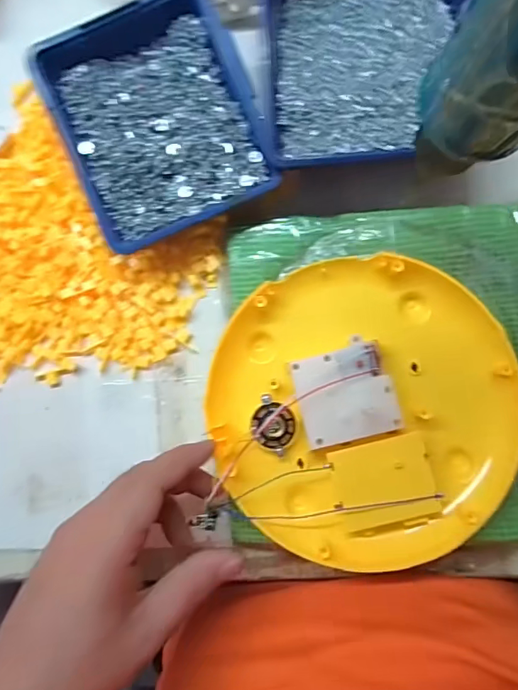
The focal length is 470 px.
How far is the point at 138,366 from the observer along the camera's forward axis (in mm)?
330

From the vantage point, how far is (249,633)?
29.4cm

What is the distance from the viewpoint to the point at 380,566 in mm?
270

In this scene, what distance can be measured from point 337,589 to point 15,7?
48.9 cm

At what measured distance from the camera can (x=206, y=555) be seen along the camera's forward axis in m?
0.257

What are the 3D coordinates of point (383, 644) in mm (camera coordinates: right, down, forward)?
(71, 171, 272)

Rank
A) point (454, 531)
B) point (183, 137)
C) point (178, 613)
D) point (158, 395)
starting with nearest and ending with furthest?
point (178, 613), point (454, 531), point (183, 137), point (158, 395)

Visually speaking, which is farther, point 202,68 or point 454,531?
point 202,68

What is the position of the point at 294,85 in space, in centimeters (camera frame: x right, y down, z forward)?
(2.2, -16.0, 28.2)

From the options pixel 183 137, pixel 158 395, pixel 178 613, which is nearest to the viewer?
pixel 178 613

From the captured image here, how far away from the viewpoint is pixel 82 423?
338 millimetres

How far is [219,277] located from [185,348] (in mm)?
56

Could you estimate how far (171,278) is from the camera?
328mm

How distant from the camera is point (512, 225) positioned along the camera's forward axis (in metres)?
0.301

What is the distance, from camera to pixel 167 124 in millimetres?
302

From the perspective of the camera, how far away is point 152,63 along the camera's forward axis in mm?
302

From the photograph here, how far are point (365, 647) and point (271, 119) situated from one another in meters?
0.320

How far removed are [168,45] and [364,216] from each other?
171 mm

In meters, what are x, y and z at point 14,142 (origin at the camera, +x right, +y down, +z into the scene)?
(-0.182, -0.150, 0.342)

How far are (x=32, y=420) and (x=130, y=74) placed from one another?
25.1 centimetres

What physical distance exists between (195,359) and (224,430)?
0.215 feet

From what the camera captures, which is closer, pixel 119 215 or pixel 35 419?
pixel 119 215

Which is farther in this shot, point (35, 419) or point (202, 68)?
point (35, 419)
